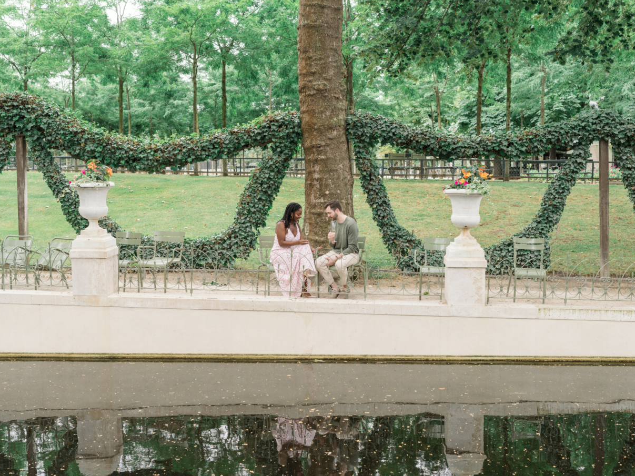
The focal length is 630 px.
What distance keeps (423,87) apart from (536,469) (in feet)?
107

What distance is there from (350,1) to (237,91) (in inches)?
391

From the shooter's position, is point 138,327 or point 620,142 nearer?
point 138,327

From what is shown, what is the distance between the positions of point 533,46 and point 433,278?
12267mm

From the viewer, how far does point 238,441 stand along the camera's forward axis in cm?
621

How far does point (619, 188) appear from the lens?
72.8 feet

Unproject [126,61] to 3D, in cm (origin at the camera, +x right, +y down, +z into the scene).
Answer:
(-834, -768, 2764)

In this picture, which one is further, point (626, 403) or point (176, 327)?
point (176, 327)

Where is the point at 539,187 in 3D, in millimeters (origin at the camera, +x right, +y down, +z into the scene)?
(7856, -1786, 22365)

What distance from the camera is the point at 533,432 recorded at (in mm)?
6491

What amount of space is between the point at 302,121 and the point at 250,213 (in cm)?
215

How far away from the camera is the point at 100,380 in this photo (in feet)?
26.6

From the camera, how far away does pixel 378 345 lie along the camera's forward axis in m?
8.94

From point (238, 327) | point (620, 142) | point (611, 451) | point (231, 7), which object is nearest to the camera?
point (611, 451)

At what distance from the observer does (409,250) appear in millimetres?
12353

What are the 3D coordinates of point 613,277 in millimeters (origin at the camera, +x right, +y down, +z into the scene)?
(5980, 799, 12766)

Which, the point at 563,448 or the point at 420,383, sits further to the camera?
the point at 420,383

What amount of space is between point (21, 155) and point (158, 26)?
15.6 metres

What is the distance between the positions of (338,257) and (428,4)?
6713 millimetres

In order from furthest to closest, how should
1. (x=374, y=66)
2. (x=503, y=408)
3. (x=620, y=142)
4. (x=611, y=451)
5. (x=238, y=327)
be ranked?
(x=374, y=66), (x=620, y=142), (x=238, y=327), (x=503, y=408), (x=611, y=451)

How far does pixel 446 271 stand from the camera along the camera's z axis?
8.92 metres

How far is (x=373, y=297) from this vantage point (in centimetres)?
944

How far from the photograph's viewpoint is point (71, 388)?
7.78m
